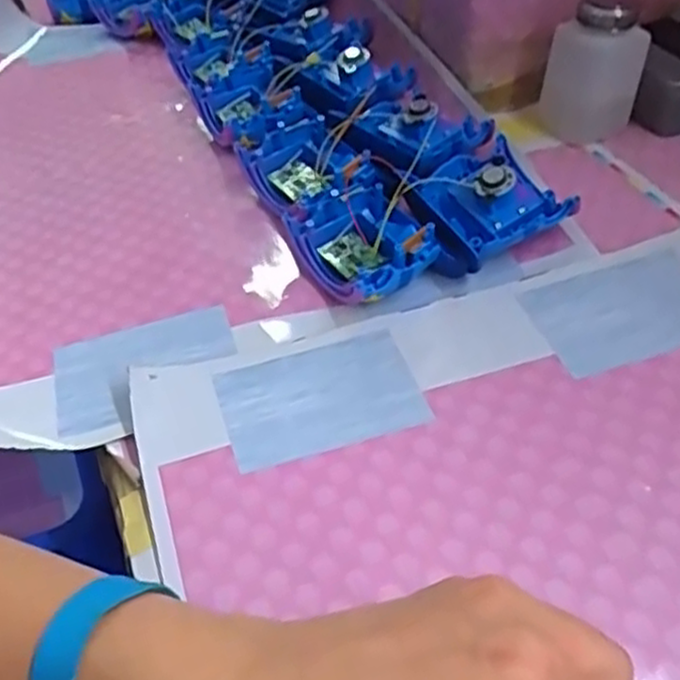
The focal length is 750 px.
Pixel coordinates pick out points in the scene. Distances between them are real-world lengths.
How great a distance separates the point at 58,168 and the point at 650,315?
445mm

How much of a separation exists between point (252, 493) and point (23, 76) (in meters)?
0.53

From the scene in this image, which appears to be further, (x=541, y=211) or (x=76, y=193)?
(x=76, y=193)

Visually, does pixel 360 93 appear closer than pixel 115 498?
No

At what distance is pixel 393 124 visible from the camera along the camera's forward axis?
22.27 inches

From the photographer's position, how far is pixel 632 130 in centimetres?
59.4

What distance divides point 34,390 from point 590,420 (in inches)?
12.41

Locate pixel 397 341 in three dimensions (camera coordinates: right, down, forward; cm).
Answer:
(3.4, 0.1, 44.8)

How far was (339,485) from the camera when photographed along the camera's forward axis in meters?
0.38

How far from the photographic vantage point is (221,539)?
0.36 metres

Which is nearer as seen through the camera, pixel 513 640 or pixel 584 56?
pixel 513 640

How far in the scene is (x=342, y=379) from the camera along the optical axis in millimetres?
430

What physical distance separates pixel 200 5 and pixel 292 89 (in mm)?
241

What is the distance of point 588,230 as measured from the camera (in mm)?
516

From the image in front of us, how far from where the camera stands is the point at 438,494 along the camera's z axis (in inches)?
14.94

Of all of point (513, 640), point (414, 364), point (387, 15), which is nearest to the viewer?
point (513, 640)

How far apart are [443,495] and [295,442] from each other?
0.08 m

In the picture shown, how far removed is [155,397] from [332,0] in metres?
0.51

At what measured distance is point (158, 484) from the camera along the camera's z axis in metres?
0.39

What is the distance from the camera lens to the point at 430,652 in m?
0.20

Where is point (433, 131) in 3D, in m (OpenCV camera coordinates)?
(0.066, -0.149, 0.533)

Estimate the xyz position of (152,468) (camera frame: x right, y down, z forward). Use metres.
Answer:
(-0.099, 0.067, 0.389)

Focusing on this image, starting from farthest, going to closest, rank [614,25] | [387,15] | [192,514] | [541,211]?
[387,15] > [614,25] > [541,211] > [192,514]
